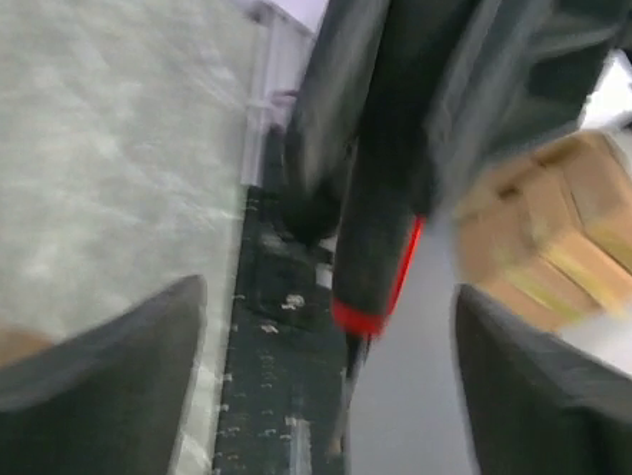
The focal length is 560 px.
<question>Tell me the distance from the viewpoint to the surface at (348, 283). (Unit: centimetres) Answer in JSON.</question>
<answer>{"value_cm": 13.0}</answer>
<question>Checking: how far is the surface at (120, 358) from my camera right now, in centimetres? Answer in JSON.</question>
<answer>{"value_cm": 10.0}</answer>
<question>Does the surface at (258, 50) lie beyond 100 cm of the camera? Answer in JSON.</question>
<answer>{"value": false}</answer>
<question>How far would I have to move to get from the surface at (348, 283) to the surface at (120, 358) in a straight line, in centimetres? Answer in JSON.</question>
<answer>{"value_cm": 5.2}</answer>
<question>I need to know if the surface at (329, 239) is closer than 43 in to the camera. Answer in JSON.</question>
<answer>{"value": true}</answer>
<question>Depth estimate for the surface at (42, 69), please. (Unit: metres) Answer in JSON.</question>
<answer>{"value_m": 0.398}</answer>
